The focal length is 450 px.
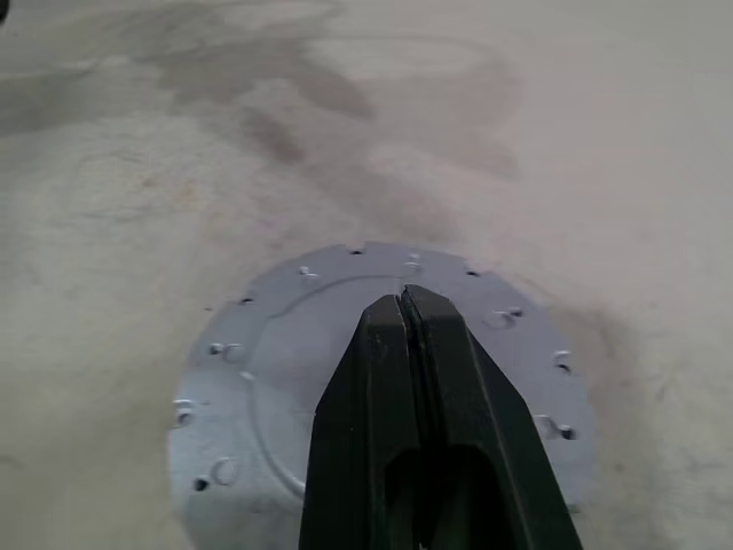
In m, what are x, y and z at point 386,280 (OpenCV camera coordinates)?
(0.007, 0.001, 0.122)

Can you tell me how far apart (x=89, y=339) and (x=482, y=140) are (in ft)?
0.599

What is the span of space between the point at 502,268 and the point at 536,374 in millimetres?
70

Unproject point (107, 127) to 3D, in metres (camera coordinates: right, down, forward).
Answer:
(-0.130, -0.076, 0.230)

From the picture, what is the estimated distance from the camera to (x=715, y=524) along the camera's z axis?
0.105m

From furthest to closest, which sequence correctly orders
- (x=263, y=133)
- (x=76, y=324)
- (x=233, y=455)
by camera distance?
(x=263, y=133) → (x=76, y=324) → (x=233, y=455)

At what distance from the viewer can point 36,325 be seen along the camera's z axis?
157mm

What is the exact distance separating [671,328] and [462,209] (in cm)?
8.5

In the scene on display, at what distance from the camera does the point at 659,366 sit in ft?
0.444

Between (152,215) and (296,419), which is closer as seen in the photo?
(296,419)

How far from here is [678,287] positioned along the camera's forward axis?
6.10 inches

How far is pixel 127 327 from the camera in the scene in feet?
0.513

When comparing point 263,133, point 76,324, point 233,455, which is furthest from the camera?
point 263,133

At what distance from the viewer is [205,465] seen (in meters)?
0.090

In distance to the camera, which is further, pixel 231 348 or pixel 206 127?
pixel 206 127

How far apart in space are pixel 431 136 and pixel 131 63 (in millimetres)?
194

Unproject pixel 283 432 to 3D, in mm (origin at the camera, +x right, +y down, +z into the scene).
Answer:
(-16, 32, 93)

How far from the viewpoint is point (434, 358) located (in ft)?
0.223

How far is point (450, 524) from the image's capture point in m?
0.060

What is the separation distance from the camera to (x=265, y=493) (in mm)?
86

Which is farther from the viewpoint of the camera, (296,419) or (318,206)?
(318,206)

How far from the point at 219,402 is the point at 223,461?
0.013 metres

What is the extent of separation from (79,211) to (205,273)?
72mm
